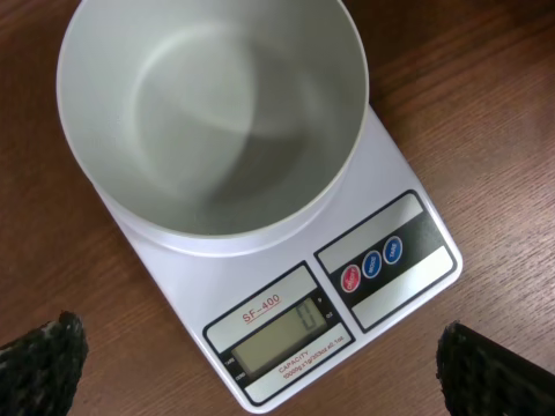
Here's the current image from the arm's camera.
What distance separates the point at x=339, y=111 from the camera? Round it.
17 centimetres
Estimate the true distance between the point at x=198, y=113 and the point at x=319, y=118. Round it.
6 centimetres
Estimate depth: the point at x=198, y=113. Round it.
19 centimetres
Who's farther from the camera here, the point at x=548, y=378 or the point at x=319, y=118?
the point at x=319, y=118
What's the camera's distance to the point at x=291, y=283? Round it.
21 centimetres
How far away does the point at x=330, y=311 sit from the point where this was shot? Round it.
21 centimetres
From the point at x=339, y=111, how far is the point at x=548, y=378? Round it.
12 centimetres
